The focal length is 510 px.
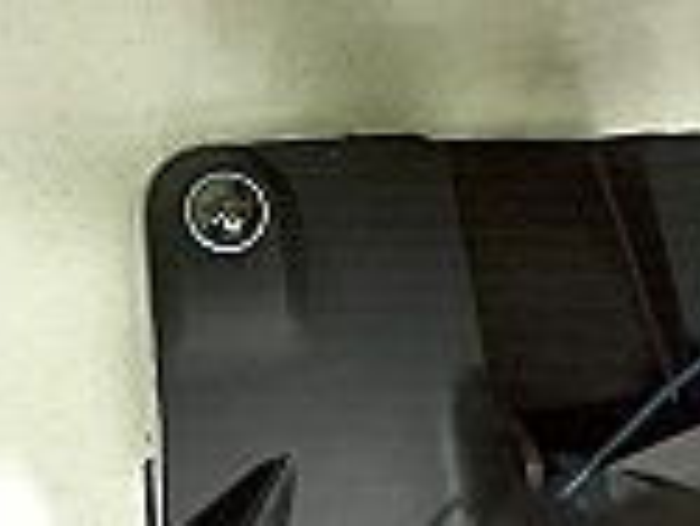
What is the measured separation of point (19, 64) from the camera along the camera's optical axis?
1.990 feet

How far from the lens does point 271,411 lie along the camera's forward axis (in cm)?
33.3

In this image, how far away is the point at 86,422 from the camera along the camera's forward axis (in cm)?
58.6

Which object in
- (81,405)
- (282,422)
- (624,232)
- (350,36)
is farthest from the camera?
(350,36)

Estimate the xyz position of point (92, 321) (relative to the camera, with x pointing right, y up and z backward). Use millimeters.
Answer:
(-297, -68, -598)

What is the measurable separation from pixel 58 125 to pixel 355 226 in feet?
1.452

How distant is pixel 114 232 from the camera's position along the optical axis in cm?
61.0

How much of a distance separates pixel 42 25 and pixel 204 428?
1.825ft

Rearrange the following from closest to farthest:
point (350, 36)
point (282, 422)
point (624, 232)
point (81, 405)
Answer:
point (282, 422) → point (624, 232) → point (81, 405) → point (350, 36)

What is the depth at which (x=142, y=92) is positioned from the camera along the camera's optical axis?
0.630 m

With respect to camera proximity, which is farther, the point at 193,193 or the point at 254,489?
the point at 193,193

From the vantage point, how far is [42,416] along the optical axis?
0.579 m

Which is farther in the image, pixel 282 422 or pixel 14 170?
pixel 14 170

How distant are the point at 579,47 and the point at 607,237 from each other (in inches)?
18.79

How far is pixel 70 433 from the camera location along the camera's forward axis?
0.582 m

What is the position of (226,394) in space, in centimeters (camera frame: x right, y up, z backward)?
(-7.9, -8.5, -33.0)

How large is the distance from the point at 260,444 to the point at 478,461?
0.145 meters

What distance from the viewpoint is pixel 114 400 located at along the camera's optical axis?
594 mm

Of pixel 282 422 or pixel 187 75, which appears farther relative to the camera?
pixel 187 75

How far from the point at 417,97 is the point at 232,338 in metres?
0.502

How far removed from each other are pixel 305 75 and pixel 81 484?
0.562 metres

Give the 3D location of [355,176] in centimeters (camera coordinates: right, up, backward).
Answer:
(0.4, 6.4, -37.3)

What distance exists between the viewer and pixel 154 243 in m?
0.333
